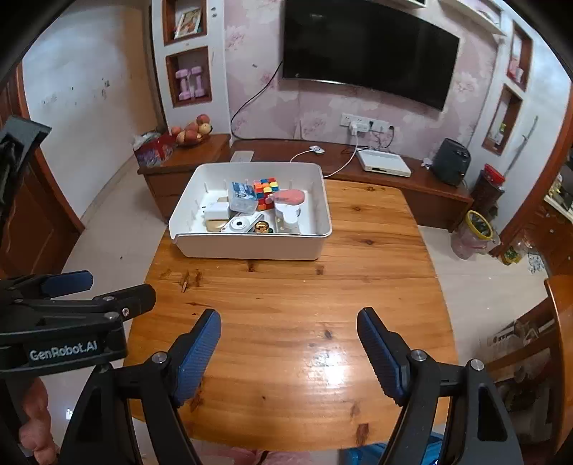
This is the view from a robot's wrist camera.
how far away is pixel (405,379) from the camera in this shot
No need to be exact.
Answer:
About 7 cm.
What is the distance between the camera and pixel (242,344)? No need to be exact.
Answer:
33 cm from the camera.
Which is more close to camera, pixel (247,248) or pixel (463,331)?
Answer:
The nearer one is pixel (247,248).
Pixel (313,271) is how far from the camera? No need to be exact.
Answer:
Pixel (313,271) sits about 42 cm away.
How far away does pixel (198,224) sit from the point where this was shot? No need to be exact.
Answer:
Roughly 48 cm.
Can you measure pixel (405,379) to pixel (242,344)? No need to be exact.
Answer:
Estimated: 31 cm.
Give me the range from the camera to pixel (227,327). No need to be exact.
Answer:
Pixel (227,327) sits about 35 cm away.
